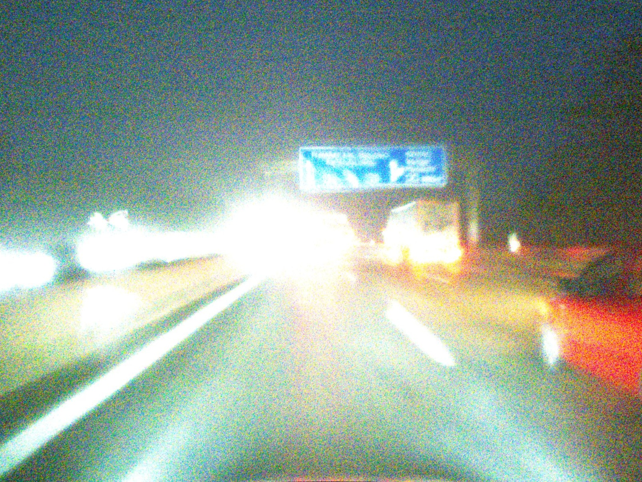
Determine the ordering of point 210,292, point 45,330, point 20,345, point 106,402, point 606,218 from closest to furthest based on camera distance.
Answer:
point 106,402
point 20,345
point 45,330
point 210,292
point 606,218

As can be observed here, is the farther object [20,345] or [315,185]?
[315,185]

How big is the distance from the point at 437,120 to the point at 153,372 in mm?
52173

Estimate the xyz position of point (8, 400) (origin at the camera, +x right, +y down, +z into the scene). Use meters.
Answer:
(-3.12, 1.52, 6.51)

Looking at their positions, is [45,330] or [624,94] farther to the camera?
[624,94]

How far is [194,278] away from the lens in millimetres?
18210

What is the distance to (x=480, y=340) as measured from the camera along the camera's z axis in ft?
33.8

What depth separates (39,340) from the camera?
25.6 ft

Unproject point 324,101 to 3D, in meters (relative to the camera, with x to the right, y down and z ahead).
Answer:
(0.28, -11.71, 56.86)

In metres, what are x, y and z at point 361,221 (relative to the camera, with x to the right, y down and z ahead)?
(3.62, -1.63, 58.05)

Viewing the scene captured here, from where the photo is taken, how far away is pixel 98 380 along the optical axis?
713 cm

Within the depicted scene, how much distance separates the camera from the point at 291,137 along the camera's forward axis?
188ft

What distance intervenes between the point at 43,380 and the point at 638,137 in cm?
3457

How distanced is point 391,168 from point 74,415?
175 feet

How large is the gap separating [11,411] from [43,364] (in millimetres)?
1643

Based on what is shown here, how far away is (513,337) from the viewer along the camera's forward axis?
10609 millimetres

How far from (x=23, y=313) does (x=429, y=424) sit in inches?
187

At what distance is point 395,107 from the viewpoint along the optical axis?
2251 inches

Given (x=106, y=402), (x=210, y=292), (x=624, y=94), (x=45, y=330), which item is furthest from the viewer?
(x=624, y=94)

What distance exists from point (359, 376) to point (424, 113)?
52111mm

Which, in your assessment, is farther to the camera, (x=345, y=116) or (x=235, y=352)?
(x=345, y=116)

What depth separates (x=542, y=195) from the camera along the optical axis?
72.8 m

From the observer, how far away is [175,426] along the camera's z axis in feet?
18.3
